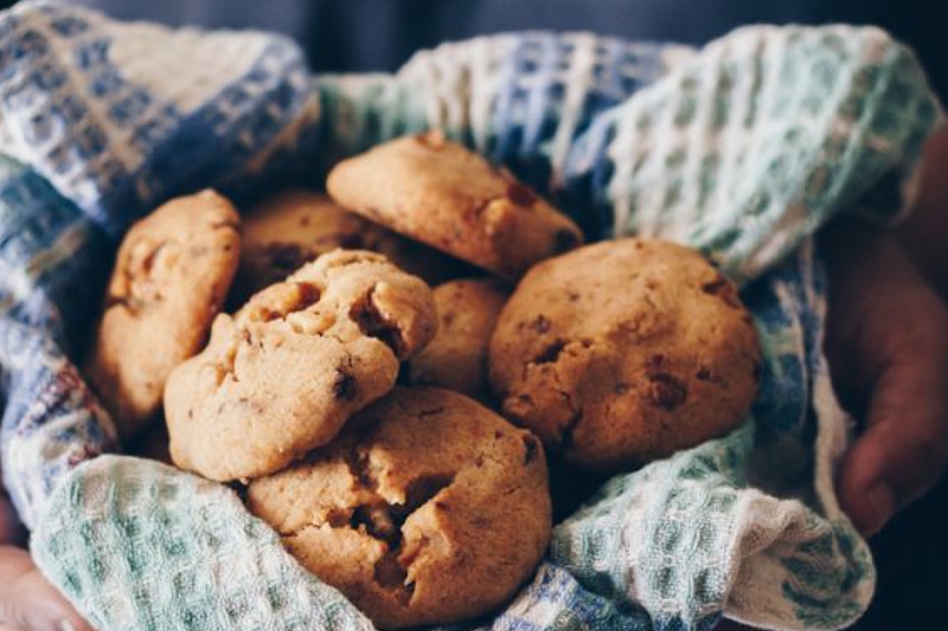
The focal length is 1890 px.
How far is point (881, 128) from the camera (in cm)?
47.3
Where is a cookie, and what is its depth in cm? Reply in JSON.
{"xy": [418, 510], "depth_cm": 41.1}
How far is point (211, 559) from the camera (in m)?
0.397
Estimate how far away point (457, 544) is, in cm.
40.4
